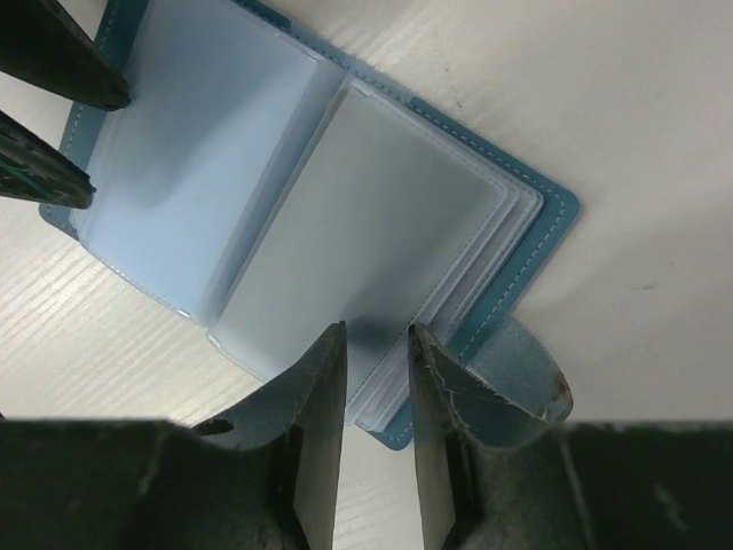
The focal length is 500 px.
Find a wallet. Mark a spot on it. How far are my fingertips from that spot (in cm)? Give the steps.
Where the fingertips would meet: pixel (375, 332), depth: about 15.0 cm
Wallet: pixel (304, 206), depth: about 15.8 cm
Ahead = object depth - fingertip depth = 15.8 - 15.0 = 0.8 cm
Right of the fingertips: about -2.3 cm
Down from the fingertips: about -3.9 cm
Straight-line distance = sqrt(ahead^2 + right^2 + down^2) = sqrt(0.8^2 + (-2.3)^2 + (-3.9)^2) = 4.6 cm
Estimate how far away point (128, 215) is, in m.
0.17
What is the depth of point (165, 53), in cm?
15.4
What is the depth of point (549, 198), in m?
0.14
